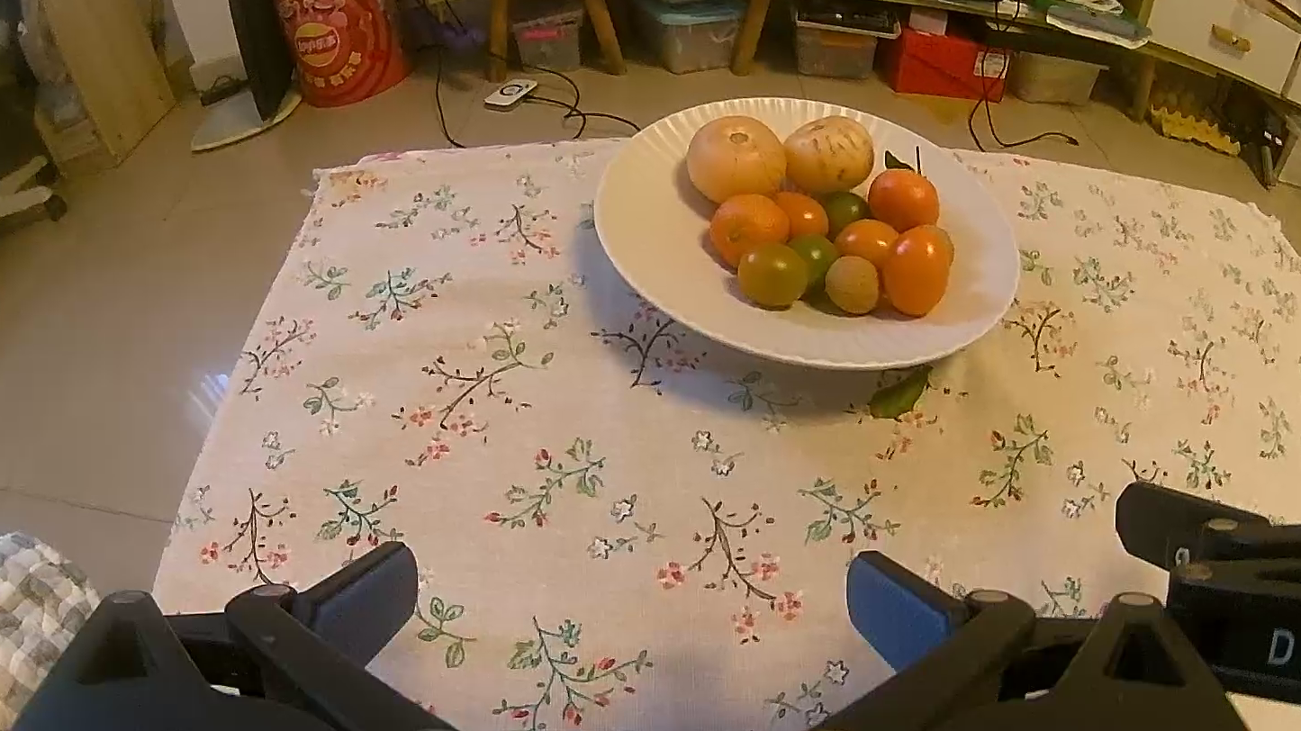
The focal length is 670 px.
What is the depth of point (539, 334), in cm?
32.0
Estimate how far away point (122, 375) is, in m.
0.81
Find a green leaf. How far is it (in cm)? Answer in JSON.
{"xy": [900, 397], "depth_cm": 29.0}
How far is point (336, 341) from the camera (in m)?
0.32
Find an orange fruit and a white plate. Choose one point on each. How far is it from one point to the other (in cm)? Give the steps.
Orange fruit: at (745, 222), depth ≈ 30.7 cm
White plate: at (650, 214), depth ≈ 32.9 cm
Gap across the image ≈ 4.5 cm
Depth gap = 32.9 - 30.7 = 2.2 cm
Total distance = √(gap across the image² + depth gap²) = √(4.5² + 2.2²) = 5.0 cm
